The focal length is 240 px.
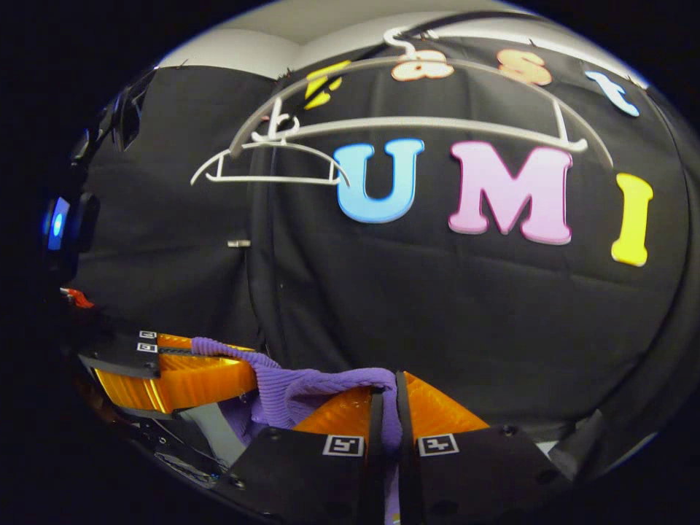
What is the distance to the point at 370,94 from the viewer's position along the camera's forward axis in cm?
63.9

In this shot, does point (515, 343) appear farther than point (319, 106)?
No

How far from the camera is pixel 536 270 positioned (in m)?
0.48

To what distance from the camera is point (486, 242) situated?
1.790 feet

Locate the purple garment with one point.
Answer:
(299, 390)

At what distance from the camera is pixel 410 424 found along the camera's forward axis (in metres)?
0.06

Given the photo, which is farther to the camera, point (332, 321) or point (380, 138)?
point (332, 321)

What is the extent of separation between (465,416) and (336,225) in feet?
2.59

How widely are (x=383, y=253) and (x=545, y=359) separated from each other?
663mm

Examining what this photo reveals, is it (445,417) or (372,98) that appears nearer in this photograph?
(445,417)

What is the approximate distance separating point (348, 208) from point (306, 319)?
56.9 centimetres

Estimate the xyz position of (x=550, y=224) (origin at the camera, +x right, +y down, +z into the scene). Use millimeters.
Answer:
(504, -119, 429)

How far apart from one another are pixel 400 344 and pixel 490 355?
310 mm

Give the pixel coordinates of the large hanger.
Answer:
[430,124]

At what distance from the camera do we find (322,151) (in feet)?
2.61

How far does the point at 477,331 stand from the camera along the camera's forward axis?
596 millimetres

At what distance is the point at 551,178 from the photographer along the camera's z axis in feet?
1.31

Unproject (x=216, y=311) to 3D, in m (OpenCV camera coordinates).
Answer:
(-0.654, 0.258, 0.980)

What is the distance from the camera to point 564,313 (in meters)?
0.43
